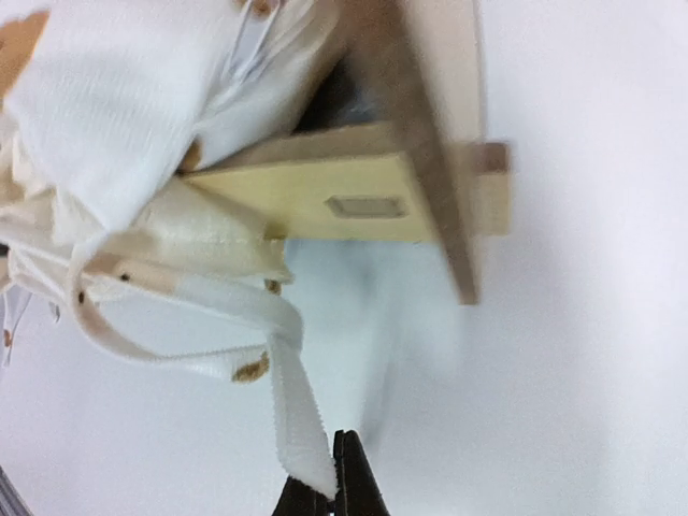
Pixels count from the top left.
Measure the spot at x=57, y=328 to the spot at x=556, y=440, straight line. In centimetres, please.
40.7 centimetres
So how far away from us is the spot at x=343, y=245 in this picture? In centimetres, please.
19.3 centimetres
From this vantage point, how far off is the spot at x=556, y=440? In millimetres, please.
122 millimetres
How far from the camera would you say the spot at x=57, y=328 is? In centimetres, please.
29.2 centimetres
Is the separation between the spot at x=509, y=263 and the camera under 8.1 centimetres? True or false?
false
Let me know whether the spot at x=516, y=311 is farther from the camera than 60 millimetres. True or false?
true
